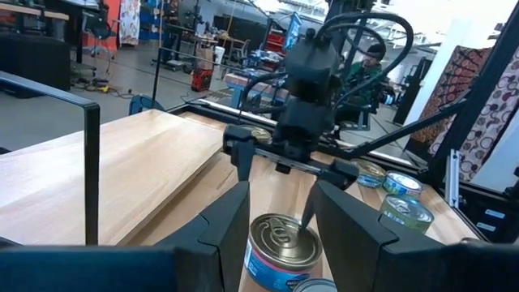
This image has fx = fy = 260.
[request] how much do i slide the jaws over and up or down so they're lined up on the silver lid seen at (290, 248)
No need to be exact. Write numbers in words.
[reply] Right two centimetres and down fourteen centimetres
[request] how much do i slide the jaws over and up or down so they're lined up on the can seen at (402, 208)
No need to be exact. Write numbers in words.
[reply] Right twenty-four centimetres and down twenty-one centimetres
